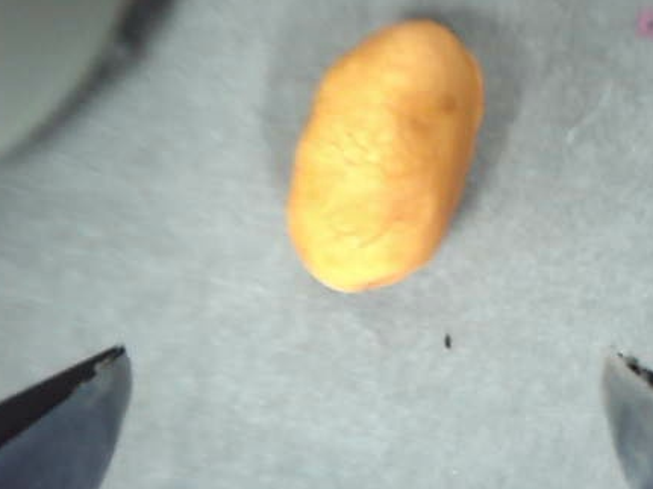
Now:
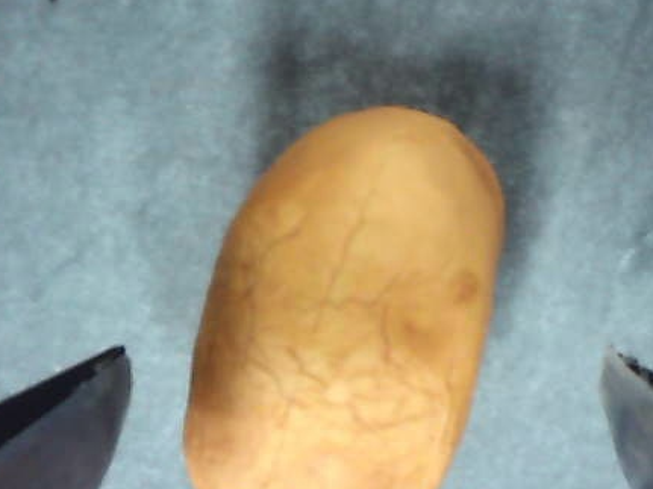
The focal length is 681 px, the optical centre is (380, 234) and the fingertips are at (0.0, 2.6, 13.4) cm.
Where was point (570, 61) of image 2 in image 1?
[532, 9]
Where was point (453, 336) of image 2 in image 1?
[440, 128]
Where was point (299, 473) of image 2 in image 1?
[350, 207]
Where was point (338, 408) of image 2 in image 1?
[373, 165]
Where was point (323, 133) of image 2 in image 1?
[375, 34]
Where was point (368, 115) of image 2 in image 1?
[400, 22]
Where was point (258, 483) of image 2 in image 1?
[327, 215]
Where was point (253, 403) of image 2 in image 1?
[327, 166]
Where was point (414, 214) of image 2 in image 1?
[419, 61]
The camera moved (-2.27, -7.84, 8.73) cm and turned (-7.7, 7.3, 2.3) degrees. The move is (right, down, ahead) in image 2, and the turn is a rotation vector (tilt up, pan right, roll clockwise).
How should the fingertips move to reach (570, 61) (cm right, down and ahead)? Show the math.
Match in image 1: (532, 9)
Lens distortion: small
With the camera's turn undone = (532, 9) rotated by (7.7, -7.3, -2.3) degrees = (437, -97)
Parallax in y = -97 − 61 = -158 px
Pixels from centre = -97 − 234 = -331 px
Depth = (focal length × move down − pixels from centre × move ahead) ÷ parallax = (681 × (-7.84) − (-331) × 8.73) ÷ (-158) = (-5339.04 − (-2889.63)) ÷ (-158) = -2449.41 ÷ (-158) = 15.5 cm
Right of the camera = (x − centre x) × depth ÷ focal length = (570 − 380) × 15.5 ÷ 681 = 4.3 cm
Down from the camera = (y − centre y) × depth ÷ focal length = (61 − 234) × 15.5 ÷ 681 = -3.9 cm
From the fingertips = (right, down, depth) − fingertips = (4.3, -3.9, 15.5) − (0.0, 2.6, 13.4) = (4.3, -6.5, 2.1) cm
Between the fingers? no
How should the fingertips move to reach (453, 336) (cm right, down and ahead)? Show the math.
Match in image 1: (440, 128)
Lens distortion: small
With the camera's turn undone = (440, 128) rotated by (7.7, -7.3, -2.3) degrees = (347, 31)
Parallax in y = 31 − 336 = -305 px
Pixels from centre = 31 − 234 = -203 px
Depth = (focal length × move down − pixels from centre × move ahead) ÷ parallax = (681 × (-7.84) − (-203) × 8.73) ÷ (-305) = (-5339.04 − (-1772.19)) ÷ (-305) = -3566.85 ÷ (-305) = 11.7 cm
Right of the camera = (x − centre x) × depth ÷ focal length = (453 − 380) × 11.7 ÷ 681 = 1.3 cm
Down from the camera = (y − centre y) × depth ÷ focal length = (336 − 234) × 11.7 ÷ 681 = 1.8 cm
From the fingertips = (right, down, depth) − fingertips = (1.3, 1.8, 11.7) − (0.0, 2.6, 13.4) = (1.3, -0.8, -1.7) cm
Between the fingers? maybe
